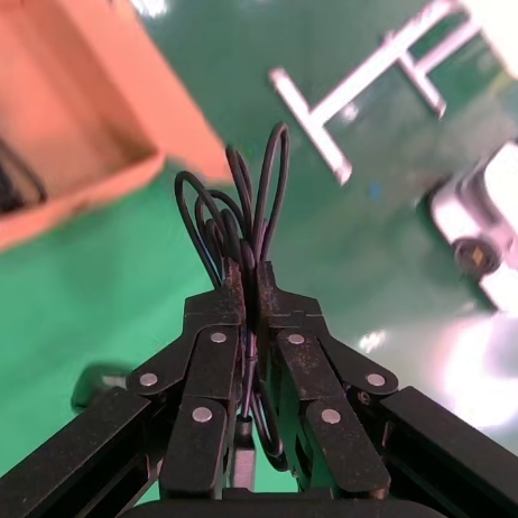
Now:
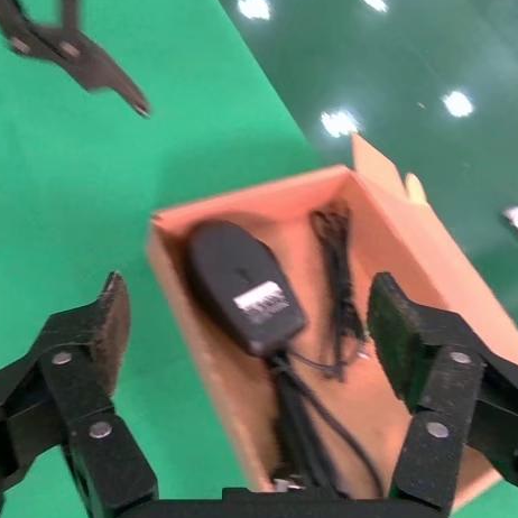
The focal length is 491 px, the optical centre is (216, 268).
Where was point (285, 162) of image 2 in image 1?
out of view
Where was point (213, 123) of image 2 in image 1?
out of view
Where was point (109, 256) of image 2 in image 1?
out of view
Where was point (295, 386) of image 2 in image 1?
out of view
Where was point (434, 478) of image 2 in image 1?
on the gripper
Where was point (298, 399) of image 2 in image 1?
out of view
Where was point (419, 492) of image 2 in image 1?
on the gripper
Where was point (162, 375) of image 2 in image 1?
out of view
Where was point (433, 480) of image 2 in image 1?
on the gripper
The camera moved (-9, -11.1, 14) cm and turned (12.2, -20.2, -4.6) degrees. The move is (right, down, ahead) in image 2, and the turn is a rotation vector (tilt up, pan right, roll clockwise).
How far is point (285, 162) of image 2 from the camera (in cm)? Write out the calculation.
In image 1: out of view, so can't triangulate
Depth by eye ≈ 47.6 cm
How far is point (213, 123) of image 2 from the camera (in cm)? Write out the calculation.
In image 1: out of view, so can't triangulate
Depth by eye ≈ 47.8 cm
